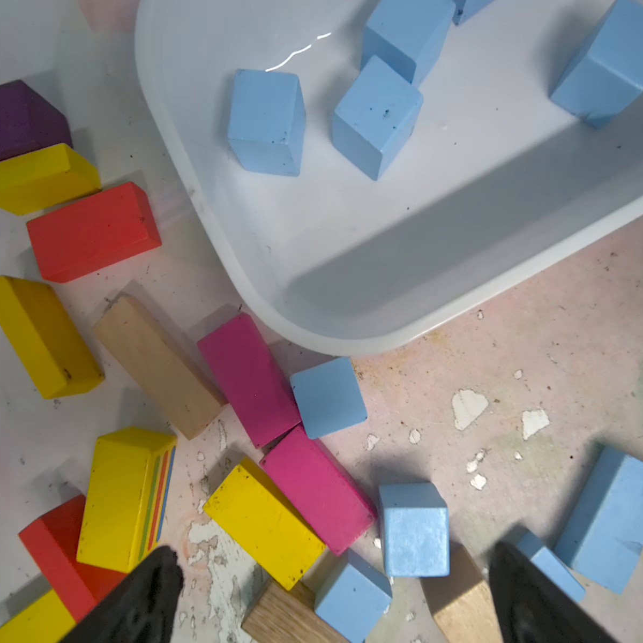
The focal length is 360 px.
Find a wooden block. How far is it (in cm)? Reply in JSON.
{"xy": [131, 333], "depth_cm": 18.7}
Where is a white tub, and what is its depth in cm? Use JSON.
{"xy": [356, 262], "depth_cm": 19.1}
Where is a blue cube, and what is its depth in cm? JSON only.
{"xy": [620, 57], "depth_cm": 15.6}
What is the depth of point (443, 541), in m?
0.17
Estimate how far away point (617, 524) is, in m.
0.18
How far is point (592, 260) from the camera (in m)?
0.19
